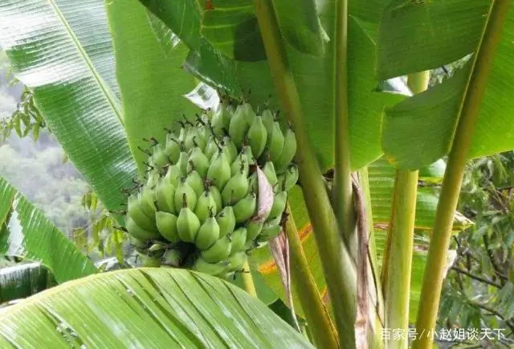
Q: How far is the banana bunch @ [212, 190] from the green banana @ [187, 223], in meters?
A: Close to 0.092m.
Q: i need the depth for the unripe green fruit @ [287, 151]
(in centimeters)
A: About 186.5cm.
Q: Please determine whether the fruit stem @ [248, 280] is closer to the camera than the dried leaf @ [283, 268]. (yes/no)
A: no
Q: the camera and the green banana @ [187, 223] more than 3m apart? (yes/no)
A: no
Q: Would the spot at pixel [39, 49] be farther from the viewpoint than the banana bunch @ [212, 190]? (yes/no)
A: yes
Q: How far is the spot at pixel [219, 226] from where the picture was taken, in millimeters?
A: Close to 1678mm.
